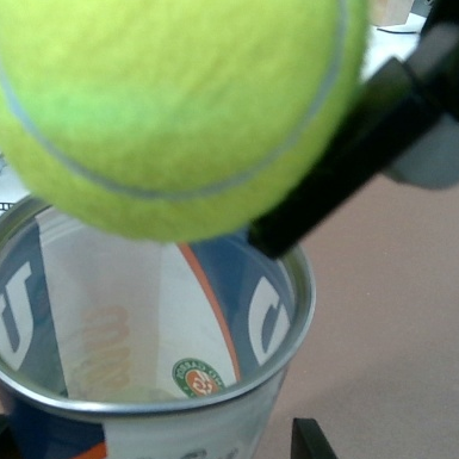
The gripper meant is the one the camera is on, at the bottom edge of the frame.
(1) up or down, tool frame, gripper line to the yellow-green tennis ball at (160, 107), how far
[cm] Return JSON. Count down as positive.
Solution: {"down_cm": -9.7}
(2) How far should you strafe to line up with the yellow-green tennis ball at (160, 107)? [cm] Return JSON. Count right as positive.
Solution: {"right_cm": 0.6}
